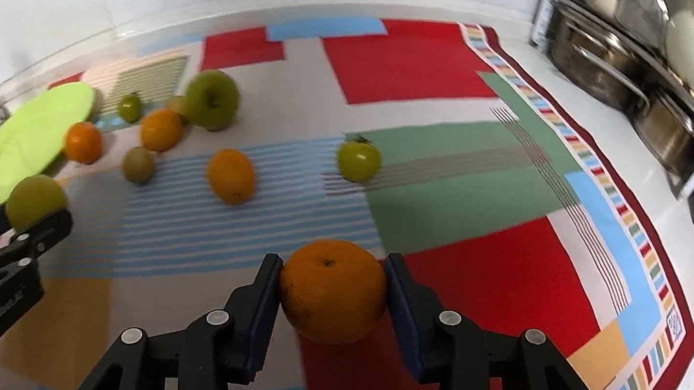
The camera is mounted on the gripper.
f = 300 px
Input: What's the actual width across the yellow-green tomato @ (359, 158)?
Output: 2.8 centimeters
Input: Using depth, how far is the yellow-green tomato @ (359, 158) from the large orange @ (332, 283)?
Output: 10.5 centimeters
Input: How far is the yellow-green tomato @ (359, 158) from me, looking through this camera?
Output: 18.6 centimeters
